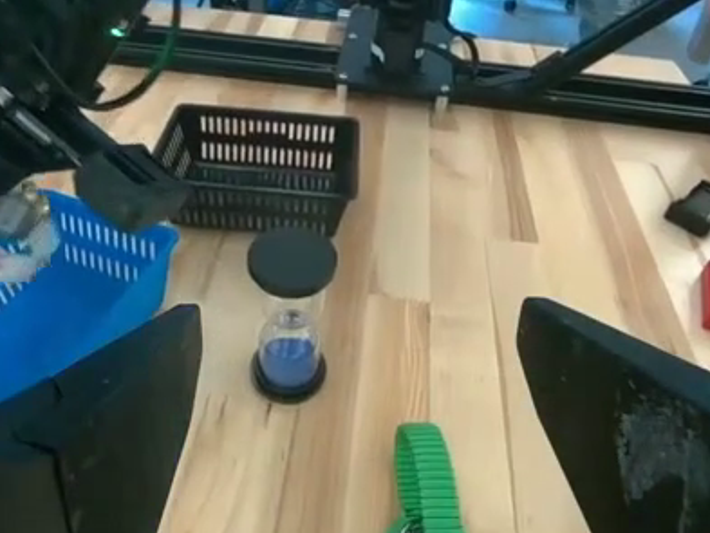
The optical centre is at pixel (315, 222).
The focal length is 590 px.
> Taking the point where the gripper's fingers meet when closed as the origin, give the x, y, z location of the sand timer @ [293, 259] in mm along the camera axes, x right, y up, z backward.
(-21, 1, -188)
